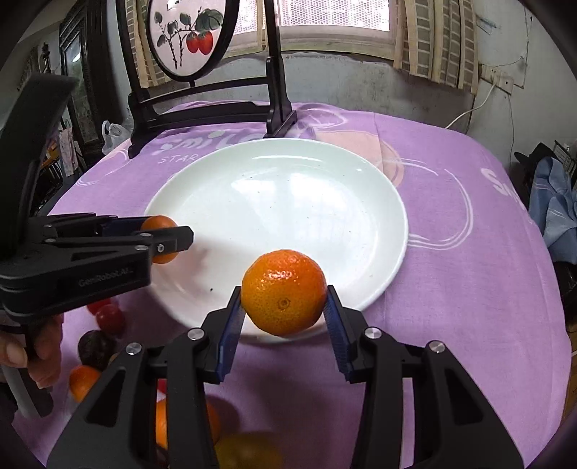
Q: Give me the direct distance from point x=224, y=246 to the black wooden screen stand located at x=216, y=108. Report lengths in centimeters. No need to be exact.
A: Roughly 30 centimeters
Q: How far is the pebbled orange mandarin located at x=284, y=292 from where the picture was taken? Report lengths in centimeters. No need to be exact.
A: Roughly 10 centimeters
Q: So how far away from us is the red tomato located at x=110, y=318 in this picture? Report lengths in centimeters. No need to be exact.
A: Roughly 14 centimeters
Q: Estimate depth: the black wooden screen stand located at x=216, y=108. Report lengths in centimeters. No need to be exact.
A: Roughly 36 centimeters
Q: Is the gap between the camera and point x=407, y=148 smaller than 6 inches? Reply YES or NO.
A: NO
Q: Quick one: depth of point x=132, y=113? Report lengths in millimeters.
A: Roughly 359 millimeters
